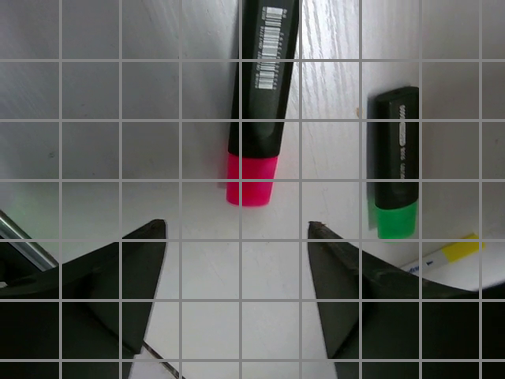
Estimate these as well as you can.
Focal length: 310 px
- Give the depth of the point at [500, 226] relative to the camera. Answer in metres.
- 0.250 m
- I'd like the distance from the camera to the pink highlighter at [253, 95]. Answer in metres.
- 0.142 m
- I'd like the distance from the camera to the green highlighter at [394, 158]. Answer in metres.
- 0.176 m
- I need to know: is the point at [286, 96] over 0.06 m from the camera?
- yes
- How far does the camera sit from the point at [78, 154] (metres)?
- 0.161 m
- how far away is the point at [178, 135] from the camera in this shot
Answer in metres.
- 0.163 m
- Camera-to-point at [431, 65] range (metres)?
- 0.161 m
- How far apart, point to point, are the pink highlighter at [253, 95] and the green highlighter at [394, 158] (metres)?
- 0.092 m
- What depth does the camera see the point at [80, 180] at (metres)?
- 0.170 m
